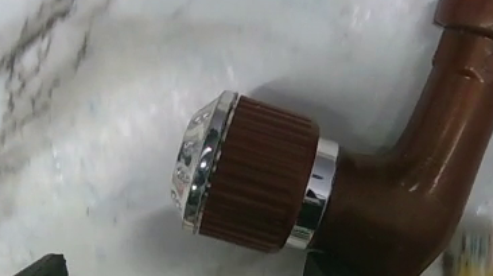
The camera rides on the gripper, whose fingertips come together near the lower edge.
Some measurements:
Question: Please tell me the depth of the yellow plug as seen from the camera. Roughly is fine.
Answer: ~0.15 meters.

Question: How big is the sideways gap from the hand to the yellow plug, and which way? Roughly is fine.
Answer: Right: 0.08 meters.

